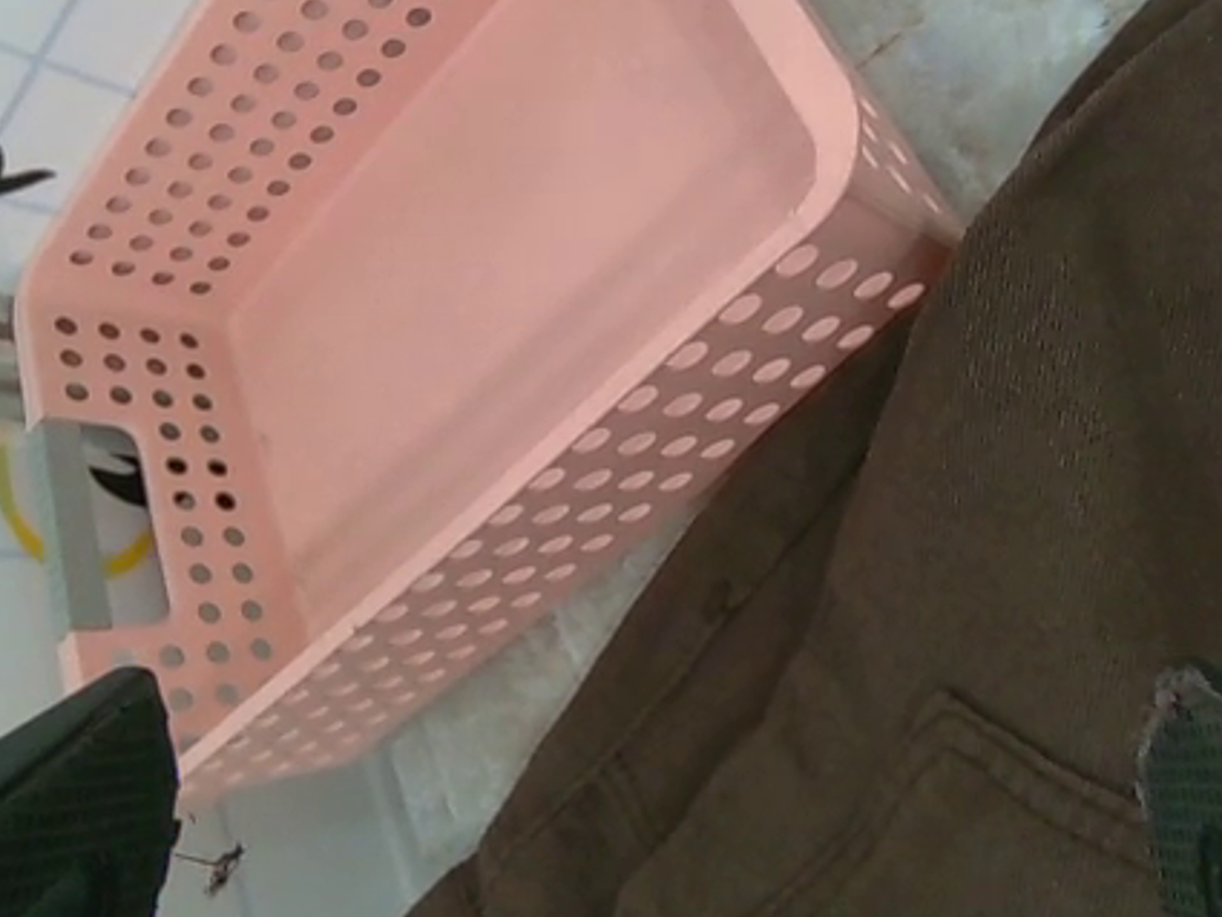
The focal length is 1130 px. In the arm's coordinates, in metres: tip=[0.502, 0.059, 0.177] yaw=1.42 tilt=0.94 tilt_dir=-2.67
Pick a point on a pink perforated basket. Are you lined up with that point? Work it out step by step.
Pink perforated basket: pixel (504, 194)
Where the gripper would land if it went straight down: (1191, 665)
Offset right in the picture ≈ -0.191 m
Offset up in the picture ≈ 0.147 m
Picture right, in the arm's axes = (cos(yaw), sin(yaw)) = (cos(1.42), sin(1.42)) = (0.150, 0.989)
Picture up, in the arm's axes = (-sin(yaw), cos(yaw)) = (-0.989, 0.150)
Move = offset right × picture right + offset up × picture up = -0.191 × (0.150, 0.989) + 0.147 × (-0.989, 0.150) = (-0.174, -0.167) m
Target = tip + move = (0.502, 0.059) + (-0.174, -0.167) = (0.328, -0.108) m
Distance to move = √((-0.174)² + (-0.167)²) = 0.241 m
Lined up (within 0.02 m)? 0.241 ≥ 0.02, so no
